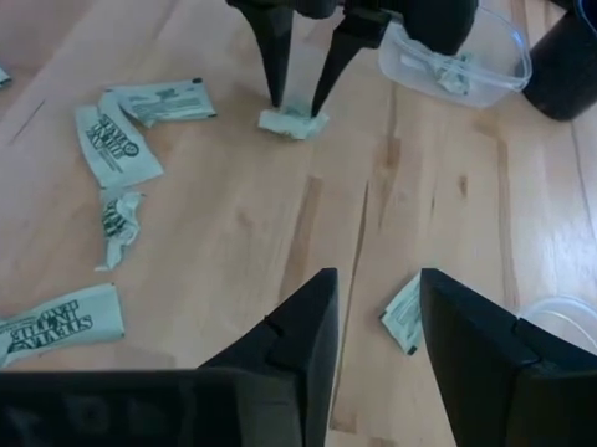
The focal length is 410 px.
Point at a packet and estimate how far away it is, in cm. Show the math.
Position in the image: (123, 163)
Opposite edges: (86, 159), (137, 130)
Span in the image = √((137 - 86)² + (159 - 130)²) = 59 px
Actual span ≈ 3.2 cm
Depth = focal length × actual span / span in the image = 410 × 3.2 / 59 = 22.2 cm
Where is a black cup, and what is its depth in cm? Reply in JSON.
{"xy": [596, 49], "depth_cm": 35.6}
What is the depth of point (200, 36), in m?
0.302
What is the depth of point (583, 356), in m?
0.062
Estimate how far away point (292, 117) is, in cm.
29.9
